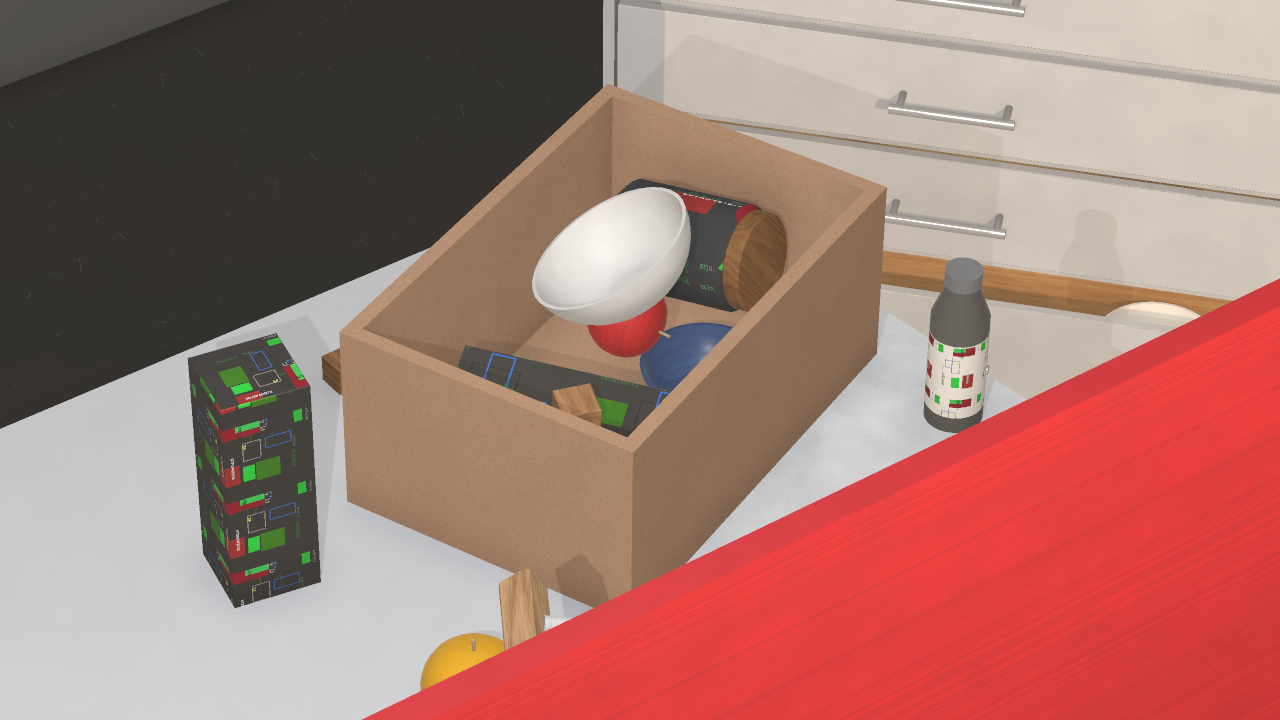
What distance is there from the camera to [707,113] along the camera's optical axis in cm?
429.5

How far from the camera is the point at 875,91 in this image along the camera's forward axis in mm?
4229

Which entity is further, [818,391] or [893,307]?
[893,307]

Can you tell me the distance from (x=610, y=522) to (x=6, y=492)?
1.638 ft

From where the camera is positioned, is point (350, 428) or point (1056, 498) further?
point (350, 428)

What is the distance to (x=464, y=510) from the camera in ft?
10.121

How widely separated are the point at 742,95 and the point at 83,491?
1290 mm

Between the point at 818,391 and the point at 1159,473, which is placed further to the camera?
the point at 818,391

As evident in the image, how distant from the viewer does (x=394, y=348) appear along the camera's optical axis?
3.034m

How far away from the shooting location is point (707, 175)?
129.03 inches

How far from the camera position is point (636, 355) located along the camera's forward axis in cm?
322.9

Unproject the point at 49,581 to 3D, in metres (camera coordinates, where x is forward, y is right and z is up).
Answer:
(3.083, -0.449, -0.169)

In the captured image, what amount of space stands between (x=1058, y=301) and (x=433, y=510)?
5.043 ft

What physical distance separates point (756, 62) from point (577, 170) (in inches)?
38.98

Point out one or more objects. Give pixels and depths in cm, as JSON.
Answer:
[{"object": "bowl", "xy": [615, 258], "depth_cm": 322.2}]

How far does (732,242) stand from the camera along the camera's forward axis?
3196mm

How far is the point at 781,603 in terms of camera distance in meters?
2.284

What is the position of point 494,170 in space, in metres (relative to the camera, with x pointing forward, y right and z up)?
(4.950, -0.178, 0.231)
